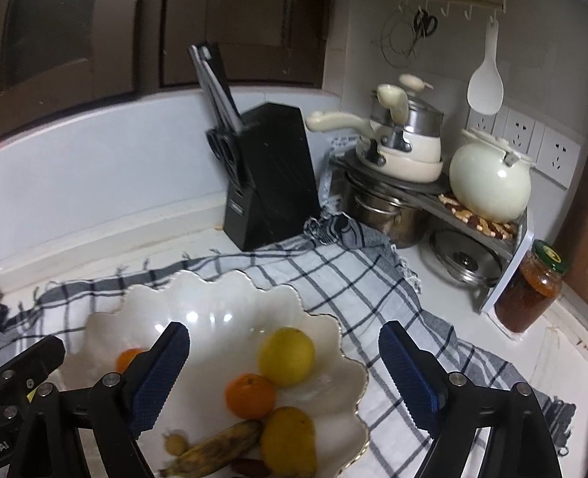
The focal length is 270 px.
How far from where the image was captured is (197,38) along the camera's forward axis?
1.148ft

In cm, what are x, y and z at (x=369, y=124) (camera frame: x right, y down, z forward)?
(11.7, -17.7, 37.3)

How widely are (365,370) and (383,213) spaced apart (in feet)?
1.00

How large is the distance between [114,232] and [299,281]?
1.066ft

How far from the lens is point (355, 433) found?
16.5 cm

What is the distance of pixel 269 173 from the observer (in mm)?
377

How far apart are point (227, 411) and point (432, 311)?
32.6 centimetres

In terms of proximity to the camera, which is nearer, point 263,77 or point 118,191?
point 118,191

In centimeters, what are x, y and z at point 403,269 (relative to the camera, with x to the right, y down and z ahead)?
(19.0, 5.0, 42.8)

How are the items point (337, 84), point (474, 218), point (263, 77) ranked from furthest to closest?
point (337, 84)
point (263, 77)
point (474, 218)

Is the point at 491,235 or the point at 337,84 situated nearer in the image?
the point at 491,235

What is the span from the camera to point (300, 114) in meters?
0.36

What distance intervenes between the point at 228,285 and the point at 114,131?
0.965 ft

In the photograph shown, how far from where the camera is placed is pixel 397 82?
47.0cm

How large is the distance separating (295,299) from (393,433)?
18.7 cm

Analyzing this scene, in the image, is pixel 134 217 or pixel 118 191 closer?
pixel 118 191

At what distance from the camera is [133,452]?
0.04 m

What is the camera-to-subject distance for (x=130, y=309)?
24.8 cm

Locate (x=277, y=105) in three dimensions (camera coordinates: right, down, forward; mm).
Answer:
(-23, -203, 367)

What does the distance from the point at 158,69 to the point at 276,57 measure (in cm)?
23.8

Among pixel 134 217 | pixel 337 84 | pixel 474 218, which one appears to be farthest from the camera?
pixel 337 84

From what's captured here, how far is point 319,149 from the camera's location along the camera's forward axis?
0.49 metres

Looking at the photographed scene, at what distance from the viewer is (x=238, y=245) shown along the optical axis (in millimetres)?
443
